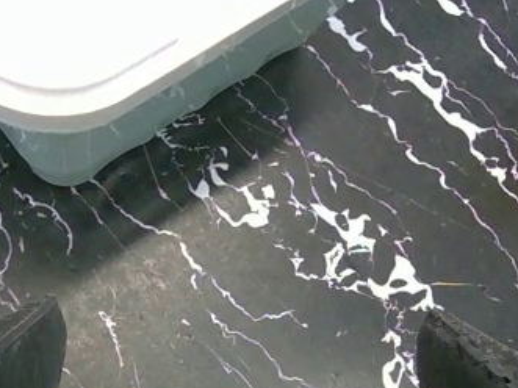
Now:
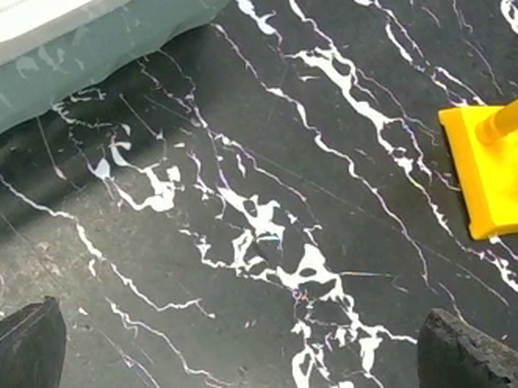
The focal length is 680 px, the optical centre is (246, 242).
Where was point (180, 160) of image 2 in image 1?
[274, 178]
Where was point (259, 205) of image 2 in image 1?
[350, 219]
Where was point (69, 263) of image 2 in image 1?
[173, 278]
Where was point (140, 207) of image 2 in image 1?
[237, 224]
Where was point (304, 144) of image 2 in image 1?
[395, 158]
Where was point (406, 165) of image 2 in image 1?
[499, 174]
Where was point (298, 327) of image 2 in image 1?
[388, 337]
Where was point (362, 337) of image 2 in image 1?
hidden
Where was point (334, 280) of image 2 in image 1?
[424, 291]
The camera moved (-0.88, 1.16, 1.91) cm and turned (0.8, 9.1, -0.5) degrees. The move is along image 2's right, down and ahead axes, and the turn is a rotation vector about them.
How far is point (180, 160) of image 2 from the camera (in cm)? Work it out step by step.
Match in image 1: (274, 178)
Lens distortion: small
With the camera's turn undone = (274, 178) rotated by (-0.8, -9.1, 0.5) degrees = (166, 187)
Disparity in y = 187 - 160 = 27 px
Pixels from centre = 187 - 242 = -55 px
Depth = (focal length * move down - pixels from centre * move ahead) / disparity = (680 * 1.16 - (-55) * 1.91) / 27 = (788.8 - (-105.05)) / 27 = 893.85 / 27 = 33.1 cm
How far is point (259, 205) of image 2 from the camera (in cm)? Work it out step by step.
Match in image 1: (350, 219)
Lens distortion: small
With the camera's turn undone = (350, 219) rotated by (-0.8, -9.1, 0.5) degrees = (241, 229)
Disparity in y = 229 - 205 = 24 px
Pixels from centre = 229 - 242 = -13 px
Depth = (focal length * move down - pixels from centre * move ahead) / disparity = (680 * 1.16 - (-13) * 1.91) / 24 = (788.8 - (-24.83)) / 24 = 813.63 / 24 = 33.9 cm
